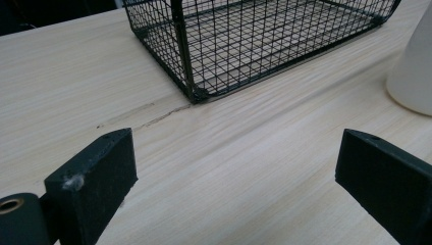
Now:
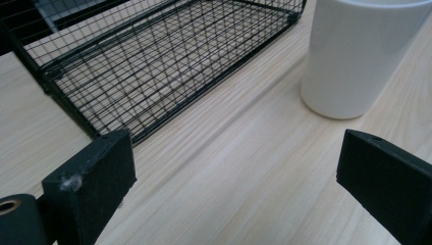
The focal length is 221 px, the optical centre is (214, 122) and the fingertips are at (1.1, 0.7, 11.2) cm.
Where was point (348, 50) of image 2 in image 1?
out of view
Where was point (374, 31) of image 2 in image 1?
out of view
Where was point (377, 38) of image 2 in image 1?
out of view
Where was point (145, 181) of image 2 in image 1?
[220, 131]
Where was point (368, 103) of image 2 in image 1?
out of view
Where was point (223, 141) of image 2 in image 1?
[301, 112]
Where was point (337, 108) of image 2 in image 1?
[427, 106]
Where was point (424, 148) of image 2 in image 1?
out of view
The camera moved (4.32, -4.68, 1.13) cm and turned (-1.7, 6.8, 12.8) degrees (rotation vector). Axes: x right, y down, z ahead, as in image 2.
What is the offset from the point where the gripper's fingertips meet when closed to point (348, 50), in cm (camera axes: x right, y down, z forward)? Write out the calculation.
Same point in image 1: out of view, so can't triangulate
Depth ≈ 14.8 cm
Right of the camera = (x - centre x) * depth / focal length = (348 - 214) * 14.8 / 221 = 9.0 cm
Down from the camera = (y - centre y) * depth / focal length = (50 - 122) * 14.8 / 221 = -4.8 cm
Offset = (right, down, depth) - fingertips = (9.0, -4.8, 14.8) - (1.1, 0.7, 11.2) = (7.9, -5.5, 3.6) cm
If I closed now, would that point be between the fingertips? no
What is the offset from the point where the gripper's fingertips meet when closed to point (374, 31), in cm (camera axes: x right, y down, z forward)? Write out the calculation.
Same point in image 1: out of view, so can't triangulate
Depth ≈ 13.3 cm
Right of the camera = (x - centre x) * depth / focal length = (374 - 214) * 13.3 / 221 = 9.6 cm
Down from the camera = (y - centre y) * depth / focal length = (31 - 122) * 13.3 / 221 = -5.5 cm
Offset = (right, down, depth) - fingertips = (9.6, -5.5, 13.3) - (1.1, 0.7, 11.2) = (8.5, -6.2, 2.1) cm
If I closed now, would that point be between the fingertips? no
